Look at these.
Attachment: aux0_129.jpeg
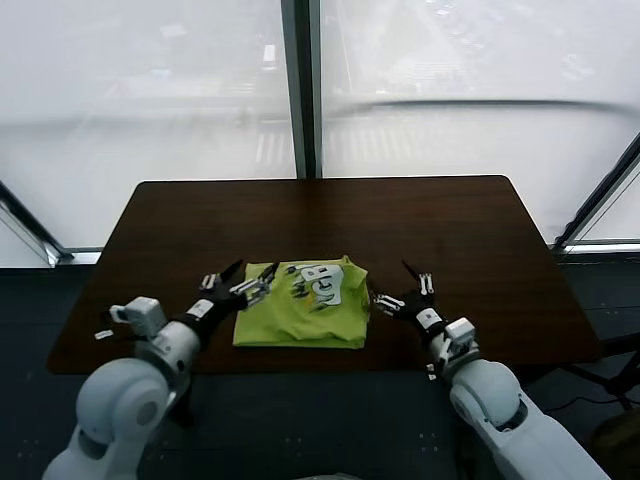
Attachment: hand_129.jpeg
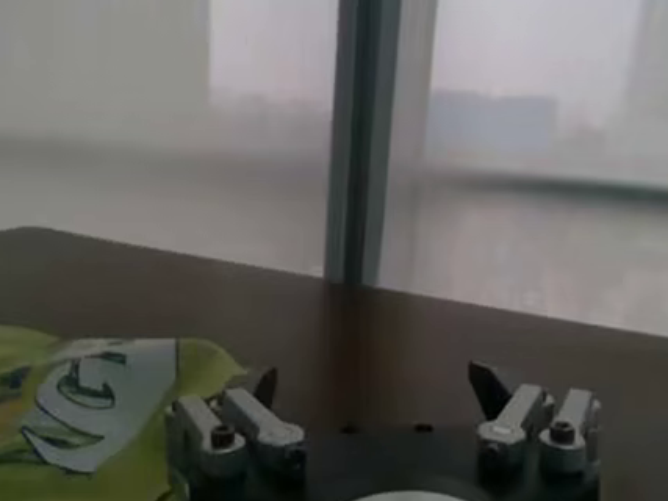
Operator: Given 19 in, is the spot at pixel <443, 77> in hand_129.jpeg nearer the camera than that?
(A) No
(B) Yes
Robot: A
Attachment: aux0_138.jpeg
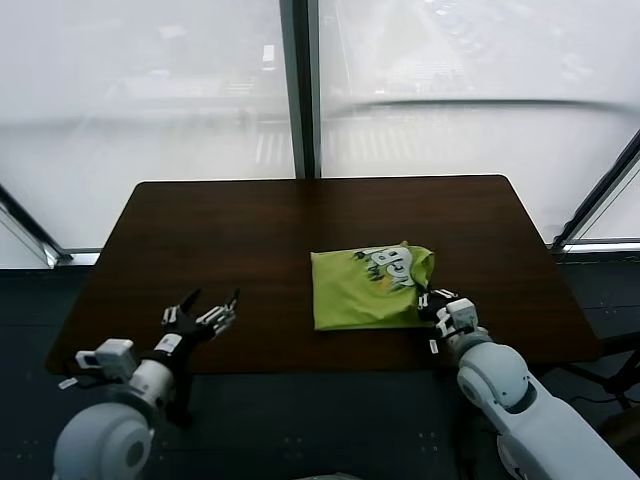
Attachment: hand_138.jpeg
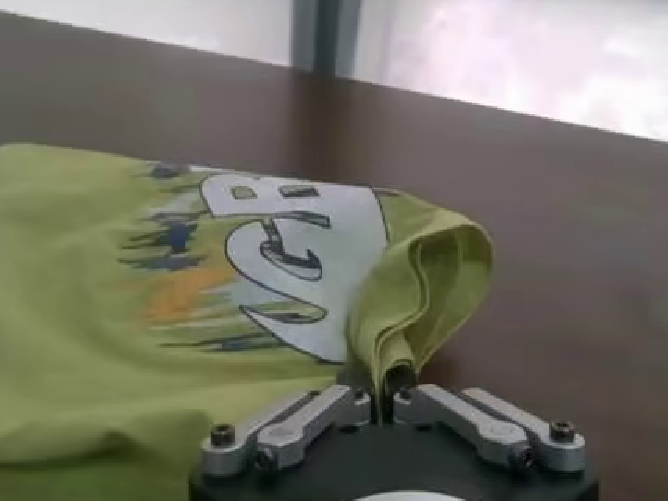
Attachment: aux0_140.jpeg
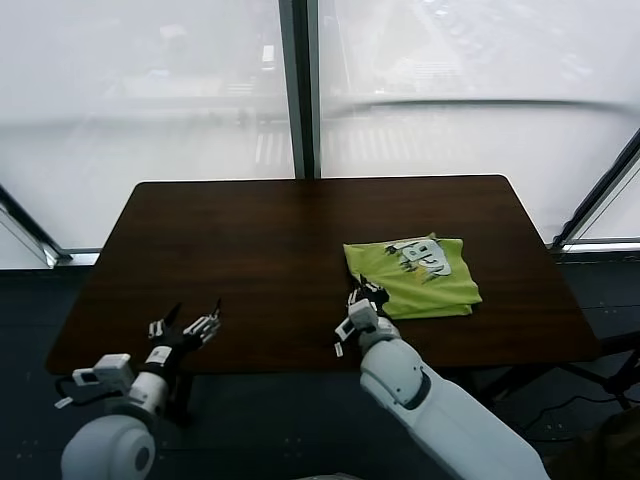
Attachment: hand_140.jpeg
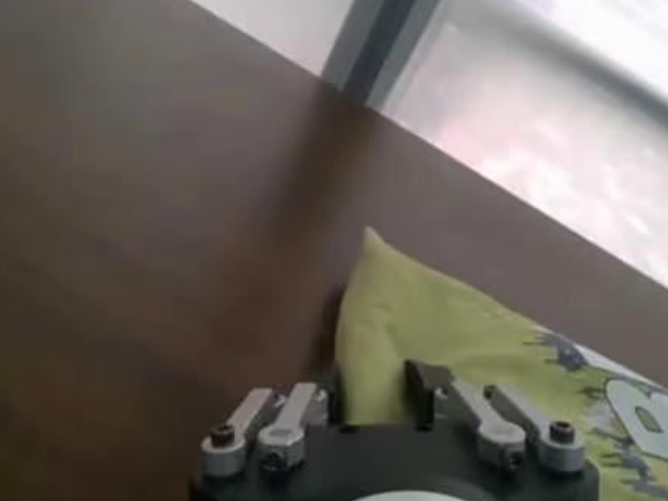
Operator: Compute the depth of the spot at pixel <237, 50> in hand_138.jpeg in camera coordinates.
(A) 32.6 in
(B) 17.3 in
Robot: A
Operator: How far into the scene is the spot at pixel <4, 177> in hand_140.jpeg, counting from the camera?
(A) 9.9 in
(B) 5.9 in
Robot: A
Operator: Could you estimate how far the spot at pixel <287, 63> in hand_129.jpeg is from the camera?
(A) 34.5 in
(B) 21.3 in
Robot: A
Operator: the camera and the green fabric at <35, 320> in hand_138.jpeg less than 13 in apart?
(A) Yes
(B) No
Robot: A
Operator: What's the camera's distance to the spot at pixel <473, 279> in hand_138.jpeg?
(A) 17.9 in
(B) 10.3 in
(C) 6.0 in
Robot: B
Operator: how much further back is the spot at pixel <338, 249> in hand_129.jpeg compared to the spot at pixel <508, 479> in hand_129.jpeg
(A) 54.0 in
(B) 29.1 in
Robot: B
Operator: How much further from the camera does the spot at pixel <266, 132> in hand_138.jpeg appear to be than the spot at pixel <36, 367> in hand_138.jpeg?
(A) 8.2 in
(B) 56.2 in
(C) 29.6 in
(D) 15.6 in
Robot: A
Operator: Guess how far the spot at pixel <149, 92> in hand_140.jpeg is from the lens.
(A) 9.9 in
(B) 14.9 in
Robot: B
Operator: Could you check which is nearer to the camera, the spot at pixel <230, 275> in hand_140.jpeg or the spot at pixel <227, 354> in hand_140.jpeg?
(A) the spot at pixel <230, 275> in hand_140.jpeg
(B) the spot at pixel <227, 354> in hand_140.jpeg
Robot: B
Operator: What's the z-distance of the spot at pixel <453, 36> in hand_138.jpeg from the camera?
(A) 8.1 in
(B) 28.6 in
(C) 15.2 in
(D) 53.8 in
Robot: B
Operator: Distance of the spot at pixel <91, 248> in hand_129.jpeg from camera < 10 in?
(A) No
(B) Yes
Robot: A
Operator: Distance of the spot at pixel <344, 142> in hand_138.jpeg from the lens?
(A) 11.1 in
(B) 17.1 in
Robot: B
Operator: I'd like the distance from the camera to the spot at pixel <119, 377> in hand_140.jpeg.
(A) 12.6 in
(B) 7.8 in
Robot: B
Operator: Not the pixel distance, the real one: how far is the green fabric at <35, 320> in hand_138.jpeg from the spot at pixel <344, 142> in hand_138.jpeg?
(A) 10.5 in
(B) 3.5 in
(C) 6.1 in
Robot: A
